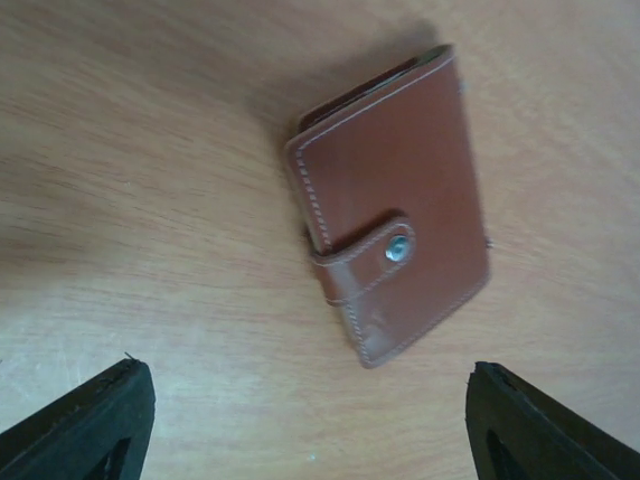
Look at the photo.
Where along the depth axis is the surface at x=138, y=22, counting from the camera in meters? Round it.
0.11m from the camera.
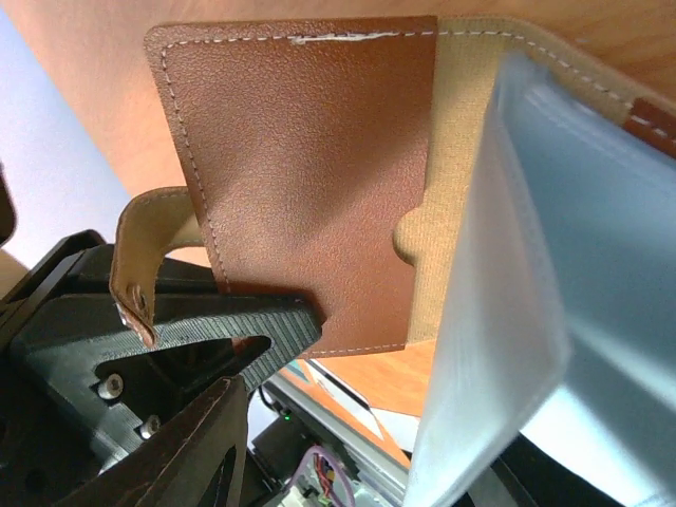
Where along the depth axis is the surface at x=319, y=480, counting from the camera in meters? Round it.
0.48m from the camera.
